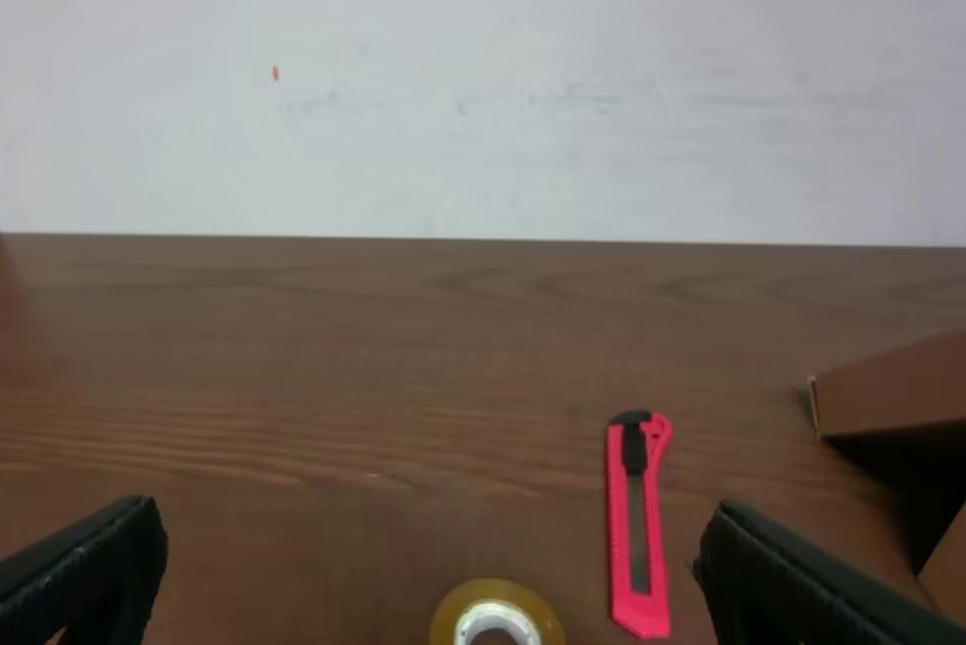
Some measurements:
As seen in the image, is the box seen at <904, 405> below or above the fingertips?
above
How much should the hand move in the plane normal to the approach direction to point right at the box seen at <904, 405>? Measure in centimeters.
23.2 to the right; 8.6 down
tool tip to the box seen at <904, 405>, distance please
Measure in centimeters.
29.7
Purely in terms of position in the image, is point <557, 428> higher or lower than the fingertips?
higher
